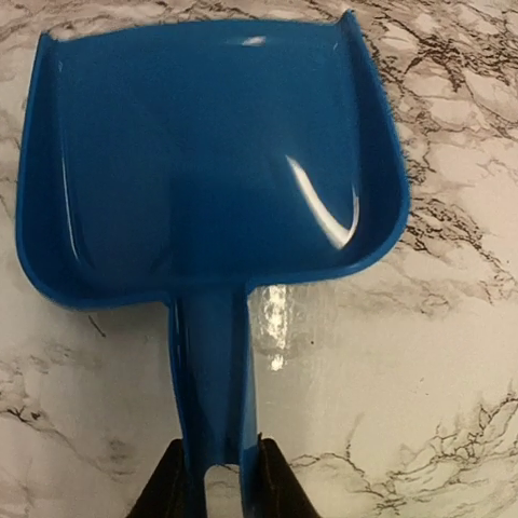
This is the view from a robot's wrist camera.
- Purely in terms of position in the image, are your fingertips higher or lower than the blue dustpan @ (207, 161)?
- In the image, the fingertips appear lower than the blue dustpan @ (207, 161).
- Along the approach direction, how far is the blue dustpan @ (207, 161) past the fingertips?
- Looks like 61 millimetres.
